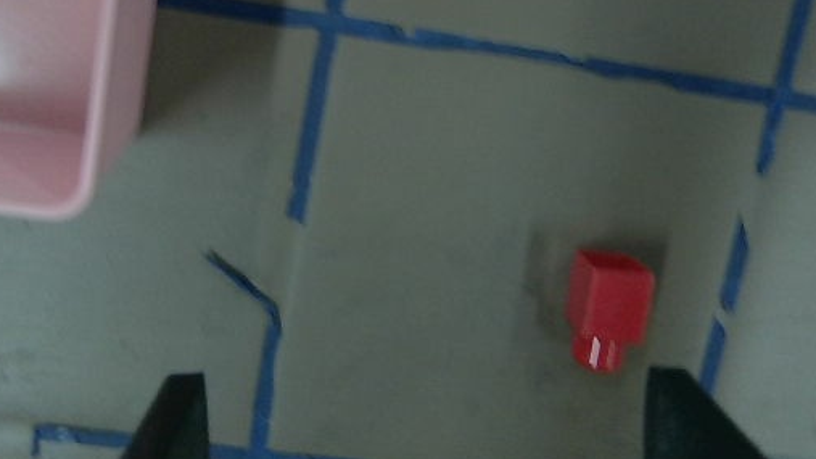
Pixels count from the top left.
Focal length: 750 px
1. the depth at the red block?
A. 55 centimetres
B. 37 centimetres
B
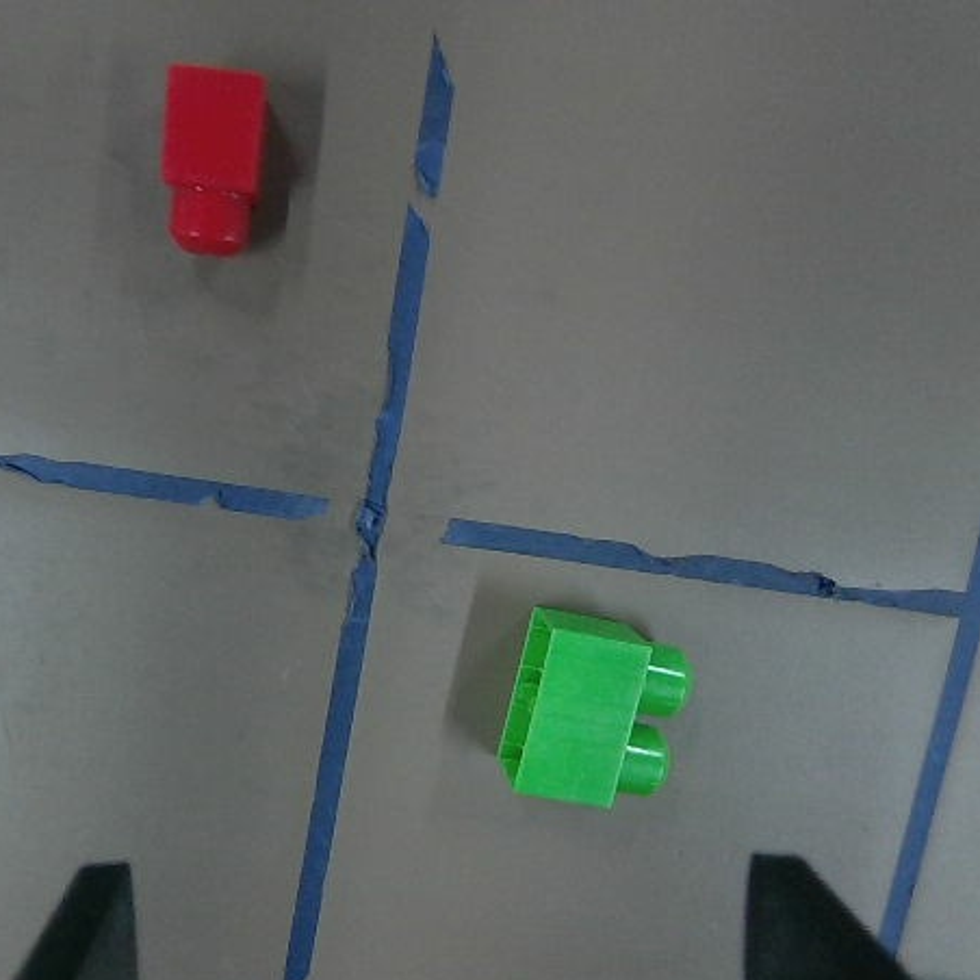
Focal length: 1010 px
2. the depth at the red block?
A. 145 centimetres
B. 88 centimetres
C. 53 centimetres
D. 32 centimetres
D
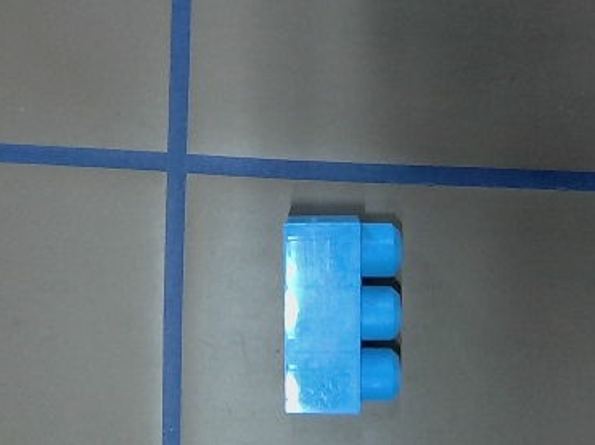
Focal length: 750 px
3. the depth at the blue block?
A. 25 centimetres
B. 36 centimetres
B
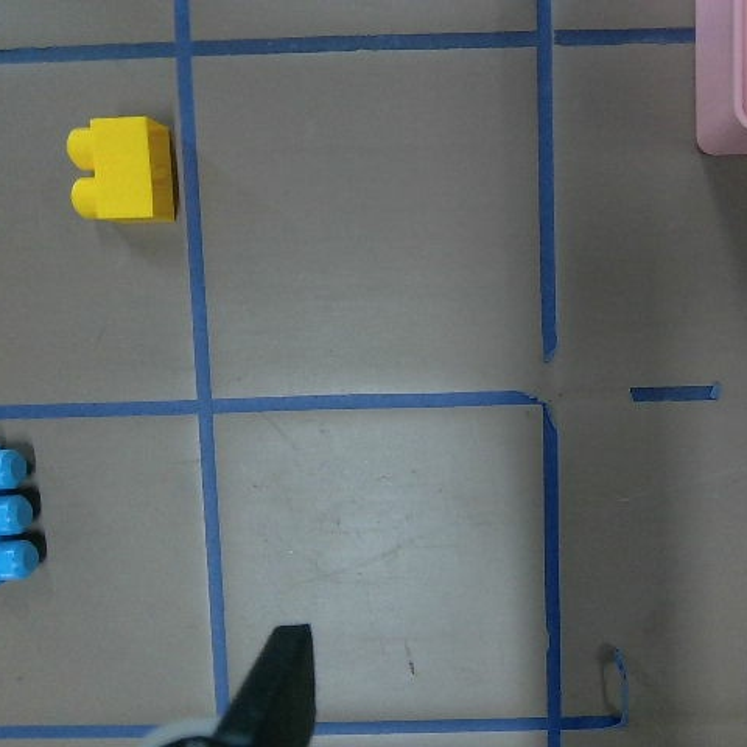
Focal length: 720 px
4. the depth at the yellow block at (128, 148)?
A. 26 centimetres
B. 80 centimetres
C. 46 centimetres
C
